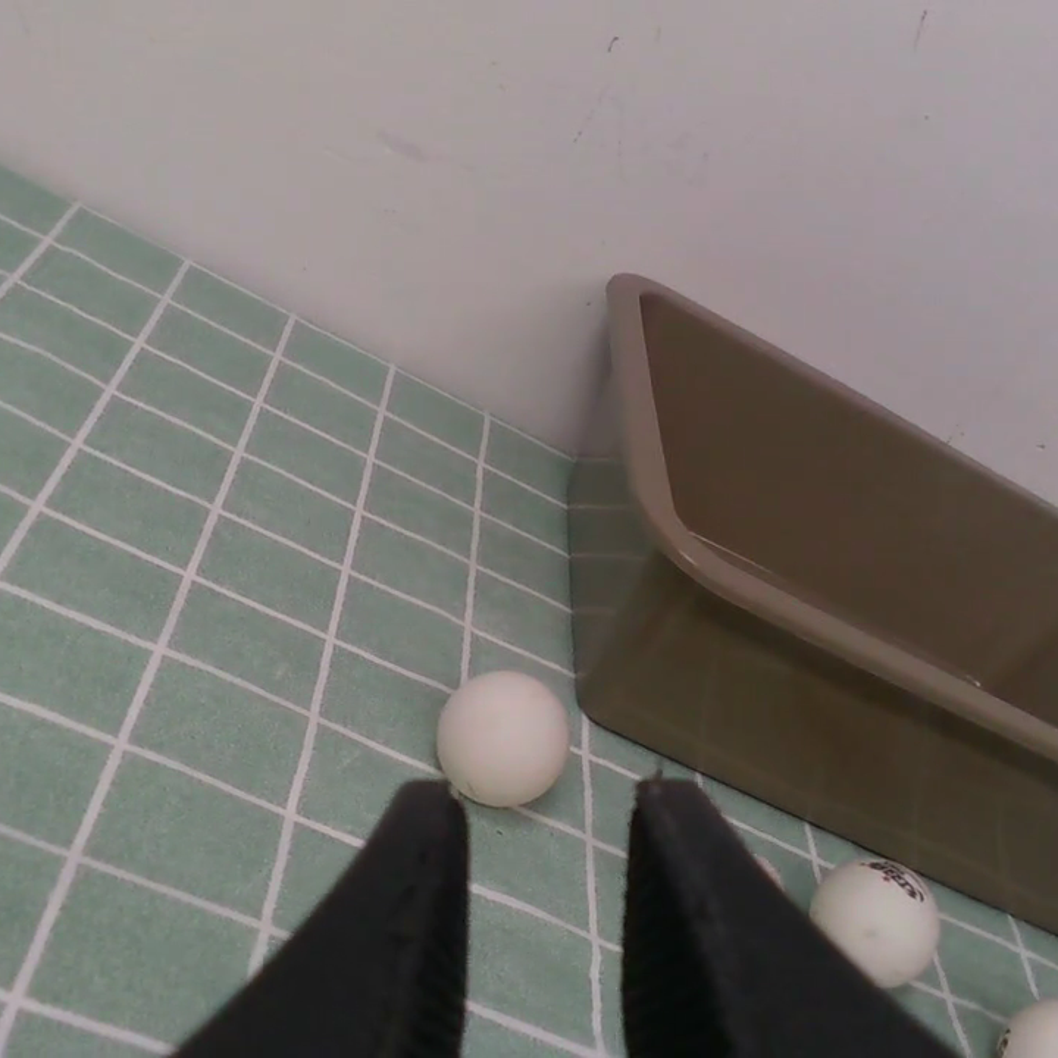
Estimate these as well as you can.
Can you estimate how wide the round white table tennis ball at (504, 717) actually is in centimeters?
=> approximately 3.9 centimeters
